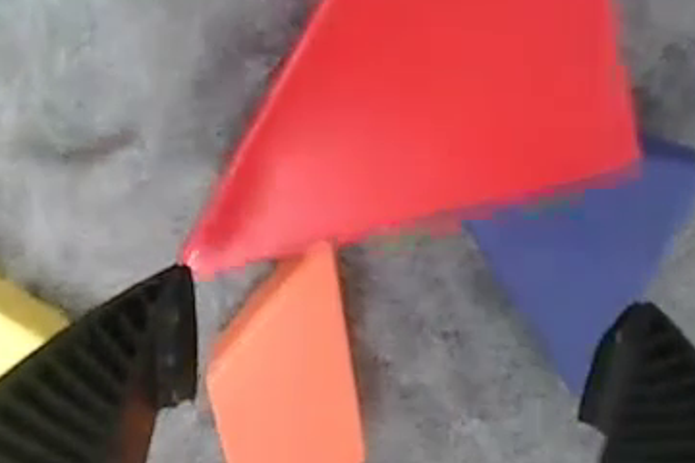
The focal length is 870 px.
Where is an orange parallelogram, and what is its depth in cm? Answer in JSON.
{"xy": [288, 400], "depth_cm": 15.3}
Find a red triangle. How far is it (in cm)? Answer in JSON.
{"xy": [458, 64], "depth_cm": 12.3}
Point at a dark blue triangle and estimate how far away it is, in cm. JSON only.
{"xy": [593, 245], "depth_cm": 13.7}
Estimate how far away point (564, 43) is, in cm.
12.1
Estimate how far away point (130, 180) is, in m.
0.141
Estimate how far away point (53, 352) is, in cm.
10.4
